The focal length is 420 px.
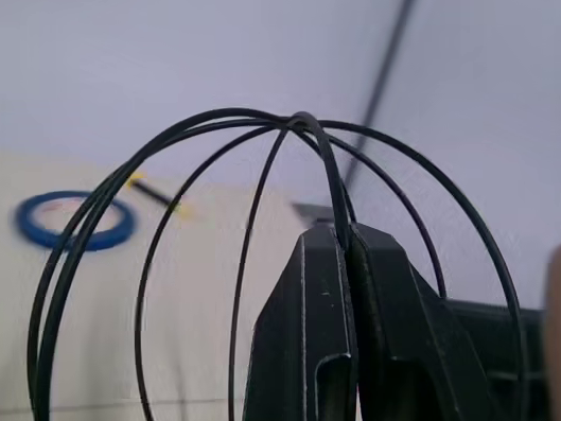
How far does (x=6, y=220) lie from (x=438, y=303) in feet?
1.616

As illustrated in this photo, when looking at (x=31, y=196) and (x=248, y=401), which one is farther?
(x=31, y=196)

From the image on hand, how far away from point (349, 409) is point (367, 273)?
21 mm

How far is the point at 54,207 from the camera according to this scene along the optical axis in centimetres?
48.9

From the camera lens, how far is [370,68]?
0.810 meters

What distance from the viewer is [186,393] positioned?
293mm

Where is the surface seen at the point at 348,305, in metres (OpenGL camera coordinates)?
(0.011, -0.015, -0.065)

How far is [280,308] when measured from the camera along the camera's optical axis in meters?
0.068

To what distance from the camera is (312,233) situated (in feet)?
0.279

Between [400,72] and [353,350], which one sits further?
[400,72]

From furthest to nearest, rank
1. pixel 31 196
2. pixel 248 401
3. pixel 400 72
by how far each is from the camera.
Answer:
pixel 400 72, pixel 31 196, pixel 248 401

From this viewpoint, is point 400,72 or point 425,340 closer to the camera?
point 425,340

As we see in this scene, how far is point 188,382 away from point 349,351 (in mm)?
277

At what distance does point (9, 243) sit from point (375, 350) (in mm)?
447

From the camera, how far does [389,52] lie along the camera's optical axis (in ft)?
2.634

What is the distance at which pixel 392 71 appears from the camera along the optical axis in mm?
754

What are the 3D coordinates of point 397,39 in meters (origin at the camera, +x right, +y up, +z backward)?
(0.206, 0.302, -0.739)

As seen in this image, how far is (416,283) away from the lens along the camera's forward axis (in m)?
0.069

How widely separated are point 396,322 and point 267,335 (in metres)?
0.019

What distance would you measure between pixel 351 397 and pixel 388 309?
0.014 metres

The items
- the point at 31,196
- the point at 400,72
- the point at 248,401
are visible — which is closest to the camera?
the point at 248,401

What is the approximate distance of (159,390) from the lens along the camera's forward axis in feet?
0.952

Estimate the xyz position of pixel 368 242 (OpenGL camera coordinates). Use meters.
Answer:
(0.016, -0.006, -0.078)
